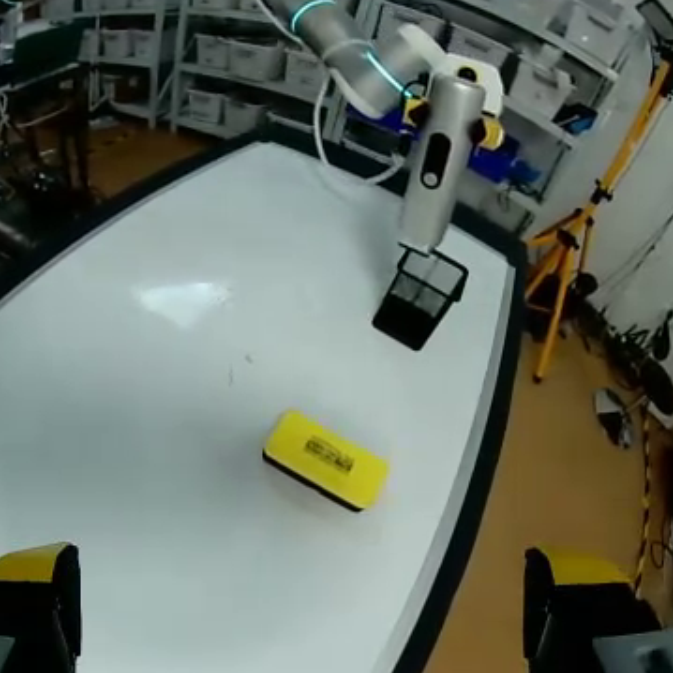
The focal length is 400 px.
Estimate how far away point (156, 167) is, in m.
1.97
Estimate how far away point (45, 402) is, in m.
0.34
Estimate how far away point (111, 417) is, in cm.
35.1
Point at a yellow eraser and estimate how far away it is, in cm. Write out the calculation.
Pixel: (332, 465)
Endpoints: (271, 432), (380, 491)
Size in pixels = √((380 - 271)² + (491 - 432)²) = 124 px
True size ≈ 11.1 cm
Distance from the camera = focal length × true size / size in pixels = 400 × 11.1 / 124 = 35.8 cm
